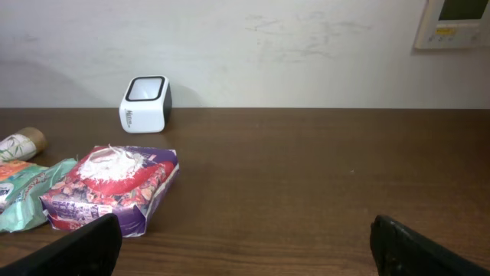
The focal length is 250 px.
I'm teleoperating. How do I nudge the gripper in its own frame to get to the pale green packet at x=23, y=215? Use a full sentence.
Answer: You'd move 253 mm to the left, 128 mm down and 146 mm forward.
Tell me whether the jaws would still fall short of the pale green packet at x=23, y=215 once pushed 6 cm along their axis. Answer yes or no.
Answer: yes
